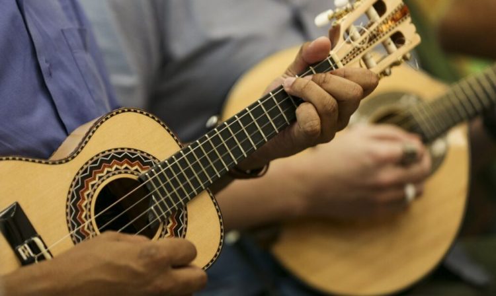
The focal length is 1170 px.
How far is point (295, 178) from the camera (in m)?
1.567
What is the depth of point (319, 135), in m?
1.145
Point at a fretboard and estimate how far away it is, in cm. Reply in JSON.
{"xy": [222, 147], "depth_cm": 113.1}
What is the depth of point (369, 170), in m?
1.563
